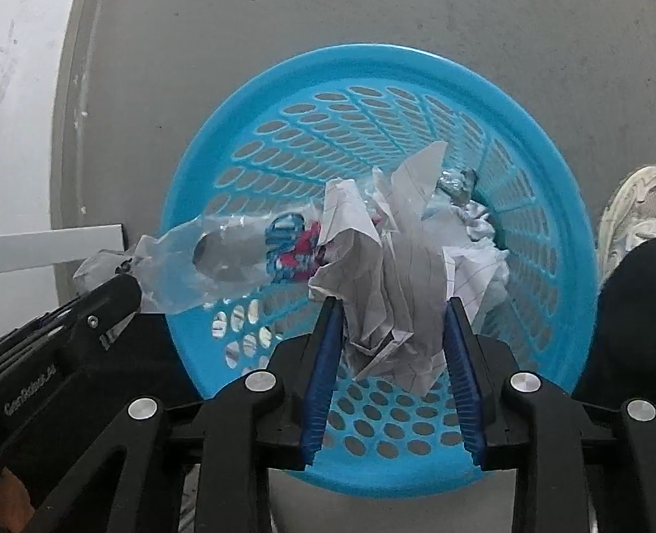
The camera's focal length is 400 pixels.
Operator: Guess how far pixel (373, 329) is from the lens. Report lengths in m. Leave out the unit.
Robot: 0.127
Operator: Range to pixel (353, 140) (m)? Leave out the unit.
Robot: 0.311
Operator: Find the depth of pixel (291, 384). Report lengths in m. Leave out the unit.
Robot: 0.084
Operator: which is deeper pixel (479, 111) or pixel (191, 100)
Robot: pixel (191, 100)
Operator: How far apart, point to point, are pixel (479, 111) and pixel (291, 384) (m)? Leave out the unit.
Robot: 0.161
Operator: Report the point-to-point distance between pixel (280, 182) and pixel (353, 140). Report lengths in m. Leave out the unit.
Robot: 0.069
Operator: Estimate depth: pixel (280, 182). Report lengths in m. Leave out the unit.
Robot: 0.313
